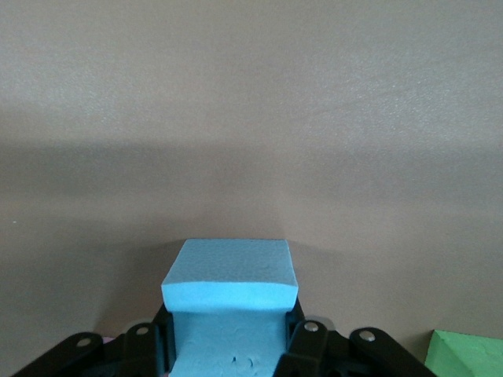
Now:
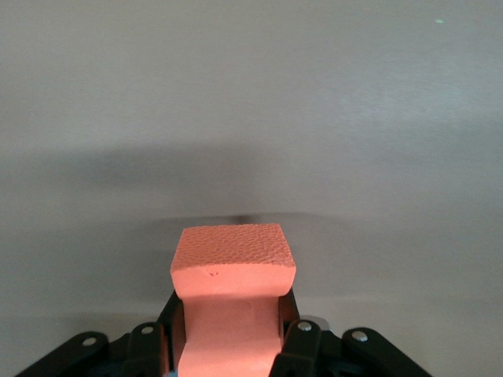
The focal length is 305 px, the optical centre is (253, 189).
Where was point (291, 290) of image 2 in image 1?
on the gripper
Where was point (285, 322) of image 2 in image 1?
on the gripper
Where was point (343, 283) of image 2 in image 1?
[432, 186]
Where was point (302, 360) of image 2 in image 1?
on the gripper
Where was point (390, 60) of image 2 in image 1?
out of view
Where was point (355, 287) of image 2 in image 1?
[446, 193]
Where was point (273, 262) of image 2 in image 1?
moved
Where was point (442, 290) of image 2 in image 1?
out of view
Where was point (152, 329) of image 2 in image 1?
on the gripper
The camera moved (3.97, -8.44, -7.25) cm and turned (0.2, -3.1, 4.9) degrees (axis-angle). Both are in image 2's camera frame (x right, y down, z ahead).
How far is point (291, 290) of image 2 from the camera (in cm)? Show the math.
Same point in image 1: it moves with the camera, so can't triangulate
Estimated depth: about 14.9 cm
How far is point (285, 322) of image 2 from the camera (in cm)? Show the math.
Same point in image 1: it moves with the camera, so can't triangulate
Estimated depth: about 12.3 cm
